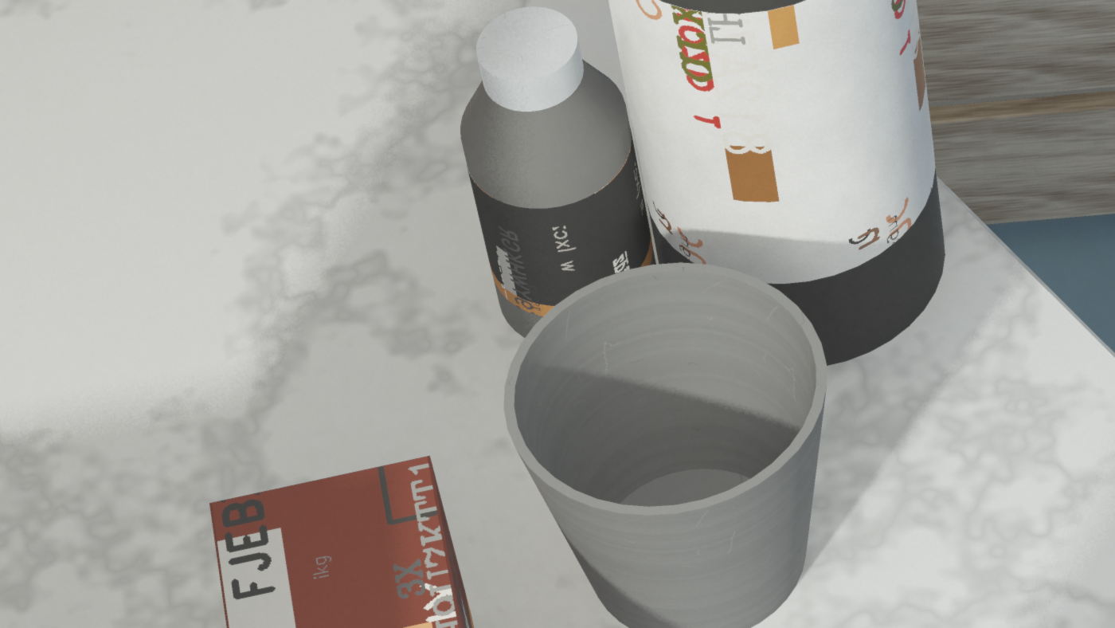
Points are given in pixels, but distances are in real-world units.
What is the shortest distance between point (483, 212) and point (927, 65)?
0.91 m

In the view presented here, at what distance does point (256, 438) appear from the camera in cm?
139.7

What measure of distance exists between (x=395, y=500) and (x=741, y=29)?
6.40 inches

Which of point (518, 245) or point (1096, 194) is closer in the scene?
point (518, 245)

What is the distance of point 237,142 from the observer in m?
1.48

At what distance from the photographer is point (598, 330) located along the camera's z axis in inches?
51.97

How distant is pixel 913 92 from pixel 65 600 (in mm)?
294

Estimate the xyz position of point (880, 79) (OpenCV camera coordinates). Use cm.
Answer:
(9.2, -6.7, 130.8)

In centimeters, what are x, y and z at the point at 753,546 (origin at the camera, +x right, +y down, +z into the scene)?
(5.5, 6.5, 128.5)

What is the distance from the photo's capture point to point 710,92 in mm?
1296

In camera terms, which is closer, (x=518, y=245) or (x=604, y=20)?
(x=518, y=245)

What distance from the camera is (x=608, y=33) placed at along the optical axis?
1.49 m

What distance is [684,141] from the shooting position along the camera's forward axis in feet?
4.33

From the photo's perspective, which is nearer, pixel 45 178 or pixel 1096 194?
pixel 45 178

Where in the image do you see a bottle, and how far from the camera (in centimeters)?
(550, 166), 134.3 centimeters

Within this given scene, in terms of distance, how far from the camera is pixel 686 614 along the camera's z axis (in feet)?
4.29

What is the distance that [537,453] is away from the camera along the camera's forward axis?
1.30 metres

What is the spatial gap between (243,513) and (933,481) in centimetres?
21.1
